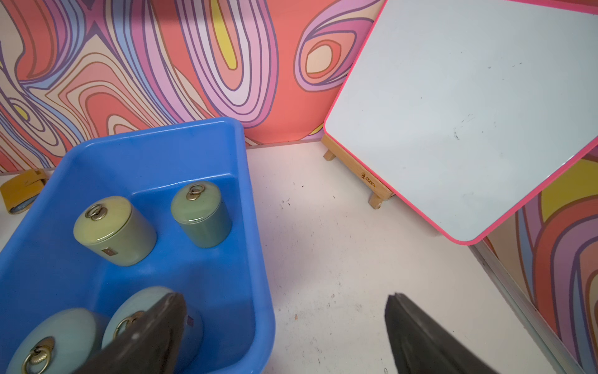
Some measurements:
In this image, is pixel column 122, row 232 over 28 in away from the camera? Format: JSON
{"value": false}
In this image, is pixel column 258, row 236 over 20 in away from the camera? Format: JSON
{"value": false}
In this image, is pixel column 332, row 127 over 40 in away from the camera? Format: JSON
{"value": false}
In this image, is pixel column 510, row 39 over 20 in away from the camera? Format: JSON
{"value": false}
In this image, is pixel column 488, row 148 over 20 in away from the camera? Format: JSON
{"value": false}
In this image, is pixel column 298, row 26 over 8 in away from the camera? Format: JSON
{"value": true}
